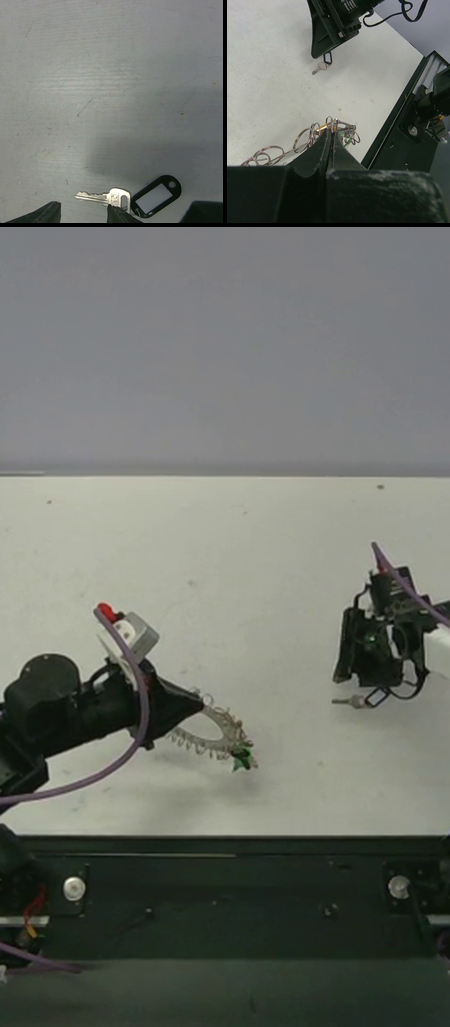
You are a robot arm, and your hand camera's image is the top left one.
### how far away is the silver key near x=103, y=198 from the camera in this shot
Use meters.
Looks like 0.184 meters.

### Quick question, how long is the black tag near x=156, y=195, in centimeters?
4.6 centimeters or so.

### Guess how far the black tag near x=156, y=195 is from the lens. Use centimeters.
16.9 centimeters.

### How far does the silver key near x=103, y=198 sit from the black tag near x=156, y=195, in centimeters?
They're about 4.8 centimeters apart.

